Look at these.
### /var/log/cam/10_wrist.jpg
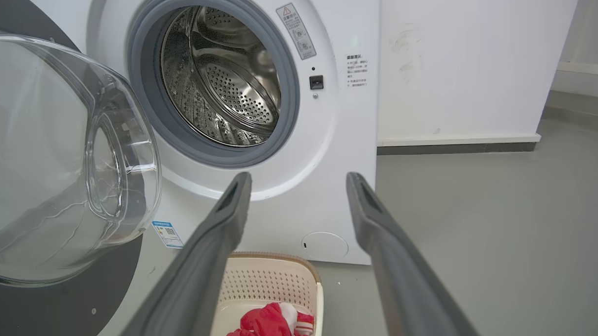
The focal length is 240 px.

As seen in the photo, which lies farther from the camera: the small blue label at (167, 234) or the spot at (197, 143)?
the small blue label at (167, 234)
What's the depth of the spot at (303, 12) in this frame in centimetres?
35.2cm
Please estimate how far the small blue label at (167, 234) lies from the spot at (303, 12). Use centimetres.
68.4cm
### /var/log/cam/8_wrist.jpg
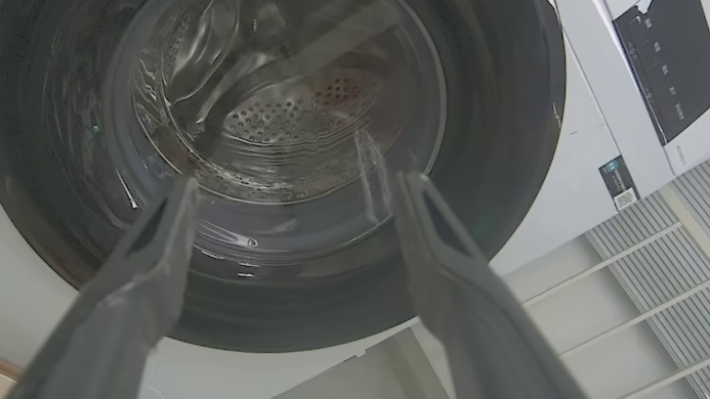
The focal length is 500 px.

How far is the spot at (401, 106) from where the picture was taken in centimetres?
48.6cm
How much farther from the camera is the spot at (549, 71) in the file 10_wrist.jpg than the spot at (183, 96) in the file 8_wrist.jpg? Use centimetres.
33.1cm
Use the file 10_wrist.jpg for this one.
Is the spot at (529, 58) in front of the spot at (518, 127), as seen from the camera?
yep
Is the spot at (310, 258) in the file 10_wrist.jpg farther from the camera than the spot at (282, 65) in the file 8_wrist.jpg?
yep
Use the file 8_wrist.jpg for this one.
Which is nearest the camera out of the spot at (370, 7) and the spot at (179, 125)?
the spot at (370, 7)
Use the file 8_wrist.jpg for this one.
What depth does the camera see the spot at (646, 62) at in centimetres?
47.2cm
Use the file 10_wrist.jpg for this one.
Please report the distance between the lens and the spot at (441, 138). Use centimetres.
99.7cm
